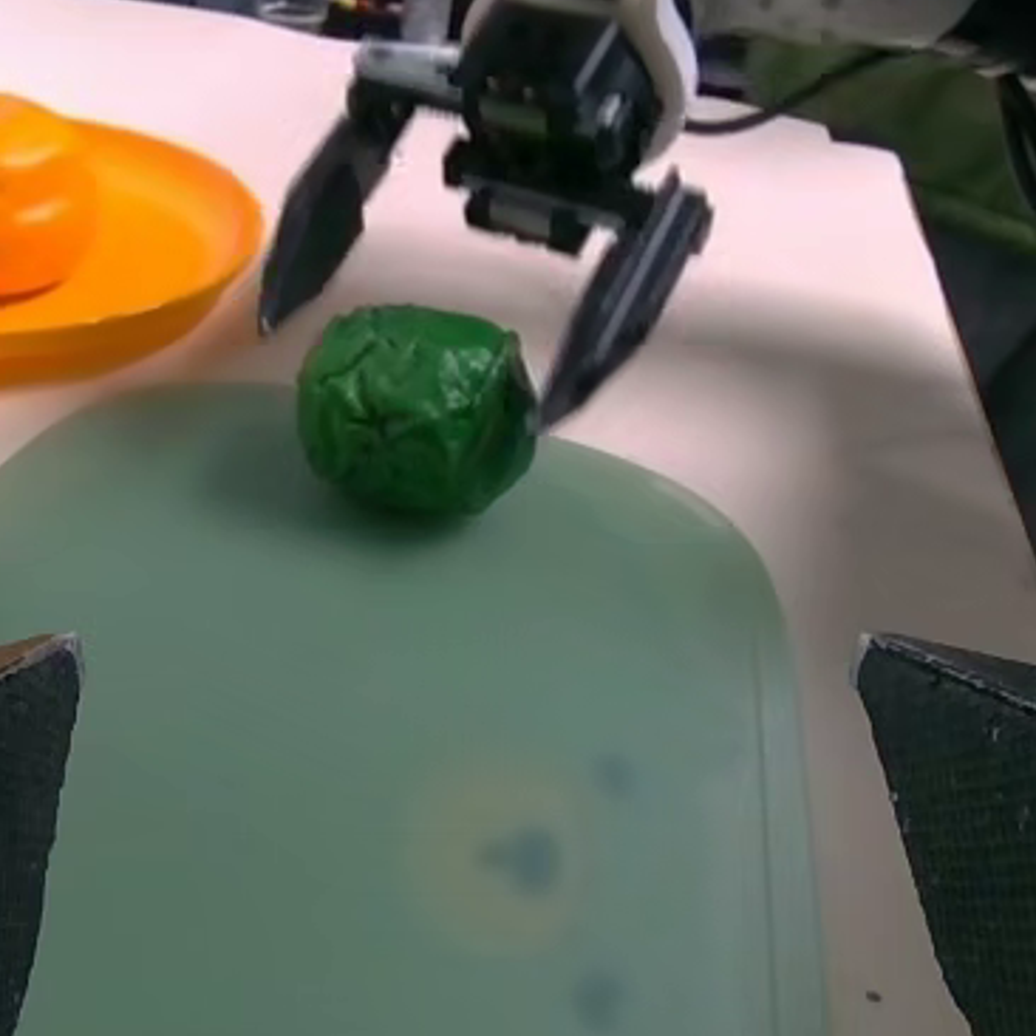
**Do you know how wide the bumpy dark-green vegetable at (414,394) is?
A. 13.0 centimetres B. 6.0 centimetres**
B. 6.0 centimetres

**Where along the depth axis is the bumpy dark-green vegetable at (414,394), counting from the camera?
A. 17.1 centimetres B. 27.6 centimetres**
B. 27.6 centimetres

